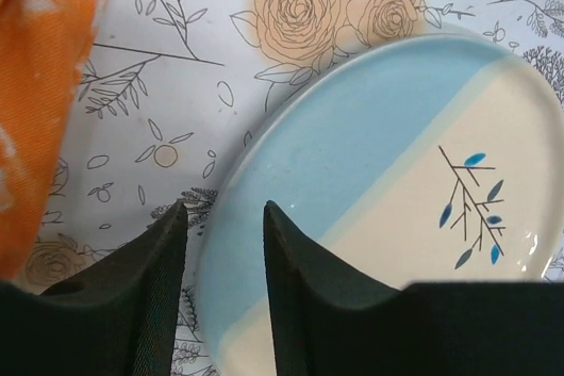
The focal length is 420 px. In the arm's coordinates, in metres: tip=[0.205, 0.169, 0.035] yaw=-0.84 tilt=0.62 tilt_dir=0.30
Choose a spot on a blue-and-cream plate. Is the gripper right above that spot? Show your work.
Blue-and-cream plate: pixel (398, 216)
Going straight down, the gripper lands at: (207, 184)
Error right in the image ≈ 0.093 m
Error up in the image ≈ -0.025 m
Image right, in the arm's axes = (cos(yaw), sin(yaw)) = (cos(-0.84), sin(-0.84)) = (0.667, -0.745)
Image up, in the arm's axes = (-sin(yaw), cos(yaw)) = (0.745, 0.667)
Move = error right × image right + error up × image up = 0.093 × (0.667, -0.745) + (-0.025) × (0.745, 0.667) = (0.043, -0.086) m
Goal = tip + move = (0.205, 0.169) + (0.043, -0.086) = (0.248, 0.083) m
Distance to move = √(0.043² + (-0.086)²) = 0.096 m
Lined up (within 0.02 m)? 0.096 ≥ 0.02, so no
